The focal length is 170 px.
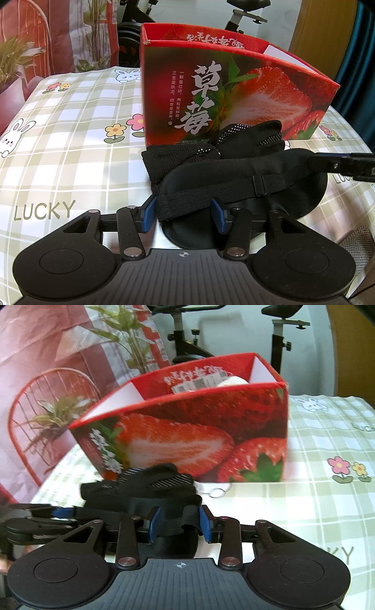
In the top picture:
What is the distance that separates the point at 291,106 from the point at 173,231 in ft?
0.711

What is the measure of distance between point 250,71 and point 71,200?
0.232 meters

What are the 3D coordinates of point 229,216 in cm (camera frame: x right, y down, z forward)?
(2.8, 3.6, 10.1)

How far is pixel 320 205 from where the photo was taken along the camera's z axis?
18.2 centimetres

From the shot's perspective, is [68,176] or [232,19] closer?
[68,176]

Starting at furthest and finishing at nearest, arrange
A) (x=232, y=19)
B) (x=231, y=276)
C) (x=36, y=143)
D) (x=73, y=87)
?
(x=232, y=19) > (x=73, y=87) > (x=36, y=143) > (x=231, y=276)

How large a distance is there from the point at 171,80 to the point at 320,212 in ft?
0.798

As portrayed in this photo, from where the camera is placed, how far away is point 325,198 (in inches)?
7.45

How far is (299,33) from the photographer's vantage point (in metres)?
0.488

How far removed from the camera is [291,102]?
0.197 metres

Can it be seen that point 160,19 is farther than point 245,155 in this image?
Yes

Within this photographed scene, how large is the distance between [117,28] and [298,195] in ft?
3.671

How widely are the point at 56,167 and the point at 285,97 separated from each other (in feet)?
0.999

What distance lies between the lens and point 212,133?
21.5cm

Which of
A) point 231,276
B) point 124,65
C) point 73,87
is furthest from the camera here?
point 124,65

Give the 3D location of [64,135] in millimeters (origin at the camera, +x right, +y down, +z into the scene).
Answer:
(-177, -34, 214)

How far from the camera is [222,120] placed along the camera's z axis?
20.0 centimetres

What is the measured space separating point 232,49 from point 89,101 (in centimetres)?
26.2

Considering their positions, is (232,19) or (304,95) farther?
(232,19)

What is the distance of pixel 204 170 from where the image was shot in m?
0.157

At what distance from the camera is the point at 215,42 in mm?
315

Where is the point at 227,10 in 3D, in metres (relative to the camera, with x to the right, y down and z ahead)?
(0.298, -1.025, 0.866)

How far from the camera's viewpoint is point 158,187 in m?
0.154
